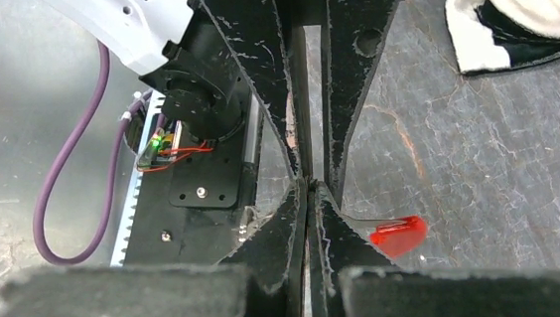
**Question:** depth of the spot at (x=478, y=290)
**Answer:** It's about 3.2 centimeters away.

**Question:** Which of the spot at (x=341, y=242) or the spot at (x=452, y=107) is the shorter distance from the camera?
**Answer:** The spot at (x=341, y=242), I think.

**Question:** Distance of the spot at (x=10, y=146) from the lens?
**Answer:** 49.4 centimeters.

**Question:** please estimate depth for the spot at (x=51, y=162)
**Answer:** The camera is 48.0 centimeters from the spot at (x=51, y=162).

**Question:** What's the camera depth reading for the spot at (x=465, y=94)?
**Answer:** 45.0 centimeters.

